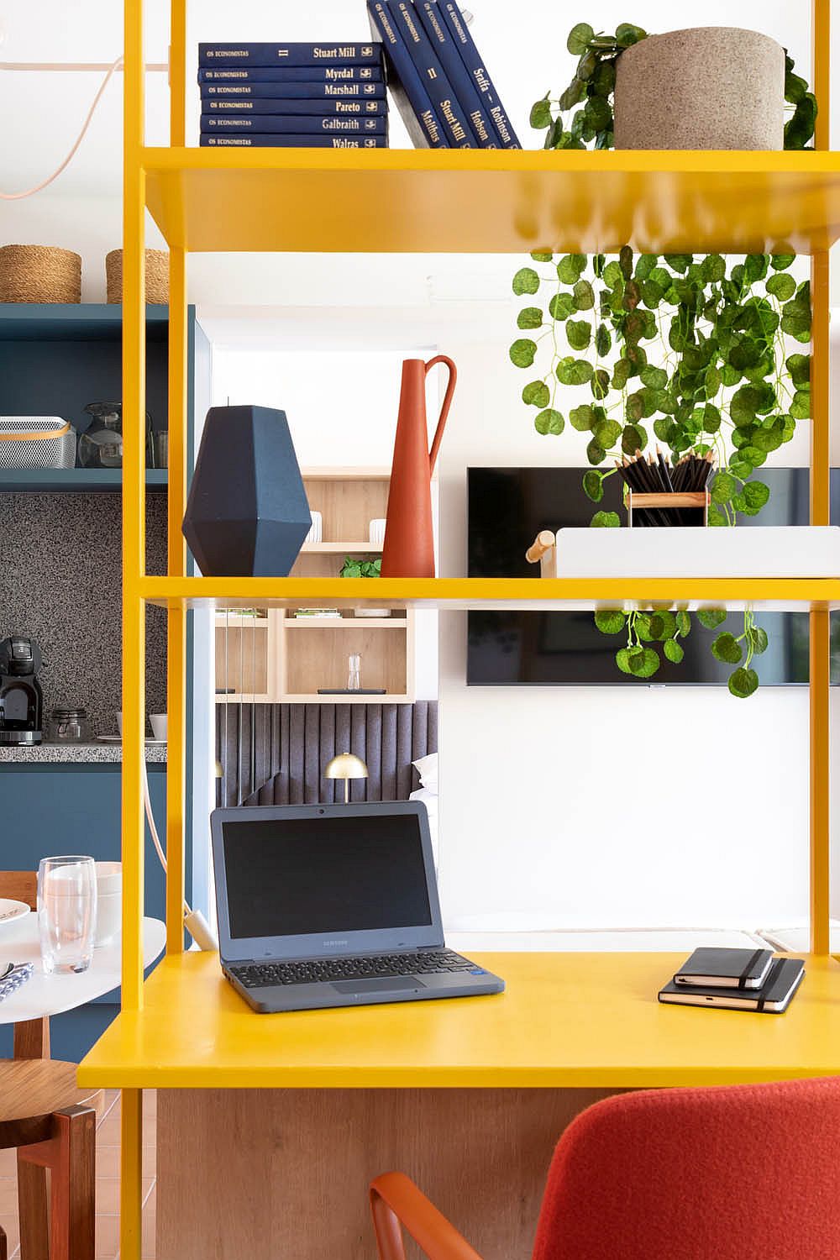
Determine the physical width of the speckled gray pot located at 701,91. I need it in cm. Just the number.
19.7
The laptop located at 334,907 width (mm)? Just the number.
276
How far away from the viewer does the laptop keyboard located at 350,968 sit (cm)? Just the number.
210.5
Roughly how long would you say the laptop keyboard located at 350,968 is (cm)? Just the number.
28.7
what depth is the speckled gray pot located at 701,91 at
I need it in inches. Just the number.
81.2
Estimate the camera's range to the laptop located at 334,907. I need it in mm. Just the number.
2175
